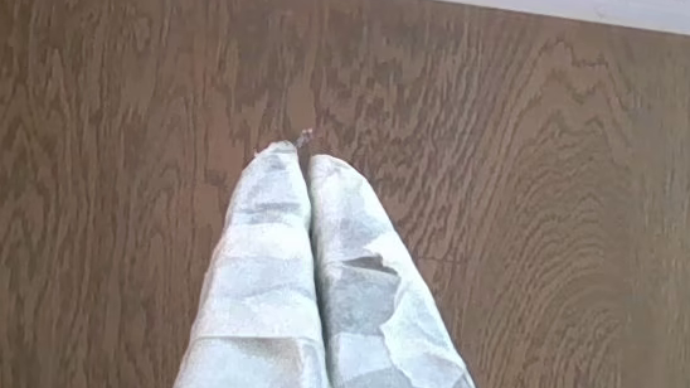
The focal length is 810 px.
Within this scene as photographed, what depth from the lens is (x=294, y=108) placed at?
0.679 m

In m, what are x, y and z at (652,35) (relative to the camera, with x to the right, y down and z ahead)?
(0.260, -0.135, 0.745)

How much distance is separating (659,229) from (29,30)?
552mm

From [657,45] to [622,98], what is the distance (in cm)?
5.8

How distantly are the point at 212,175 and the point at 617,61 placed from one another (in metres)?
0.361

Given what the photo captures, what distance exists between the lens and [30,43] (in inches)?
25.59

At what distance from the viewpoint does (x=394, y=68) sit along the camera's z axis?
0.700 meters

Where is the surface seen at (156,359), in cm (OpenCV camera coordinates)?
(-14.9, 13.0, 62.0)

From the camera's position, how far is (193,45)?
2.211 feet

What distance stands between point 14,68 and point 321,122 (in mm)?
259

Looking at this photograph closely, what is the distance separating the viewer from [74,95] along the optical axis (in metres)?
0.648

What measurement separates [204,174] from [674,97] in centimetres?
40.6

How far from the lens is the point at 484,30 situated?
720mm

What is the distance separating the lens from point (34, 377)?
1.966ft

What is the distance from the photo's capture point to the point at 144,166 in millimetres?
647

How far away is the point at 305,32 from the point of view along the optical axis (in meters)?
0.693

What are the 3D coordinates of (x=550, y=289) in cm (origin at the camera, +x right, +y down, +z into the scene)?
(16.5, 7.8, 69.2)

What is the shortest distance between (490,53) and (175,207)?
0.297 m
